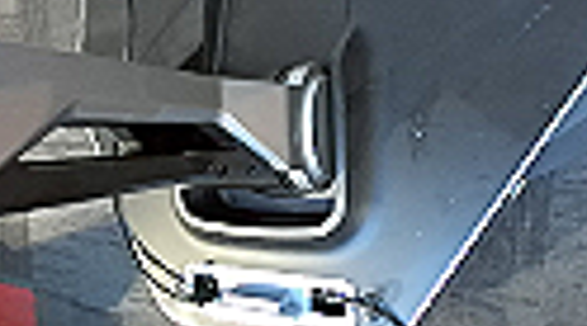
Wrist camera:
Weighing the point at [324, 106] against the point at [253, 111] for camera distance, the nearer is the point at [253, 111].
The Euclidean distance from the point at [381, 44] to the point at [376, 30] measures 16 millimetres.
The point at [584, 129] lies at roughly 378 millimetres from the camera.
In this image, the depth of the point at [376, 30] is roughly 426 millimetres.
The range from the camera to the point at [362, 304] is 411 millimetres.
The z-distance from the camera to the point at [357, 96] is 431 millimetres.
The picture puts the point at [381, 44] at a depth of 423 millimetres.
